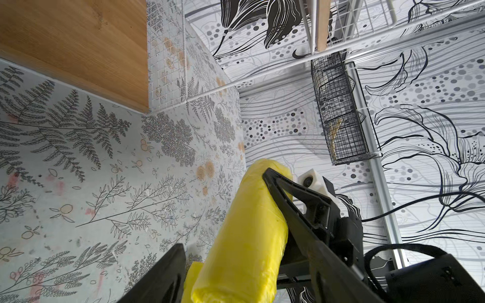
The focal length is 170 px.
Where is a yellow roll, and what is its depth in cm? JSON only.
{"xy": [253, 245], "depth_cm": 11.7}
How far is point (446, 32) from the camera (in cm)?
57.2
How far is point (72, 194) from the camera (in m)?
0.164
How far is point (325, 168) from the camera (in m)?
0.642
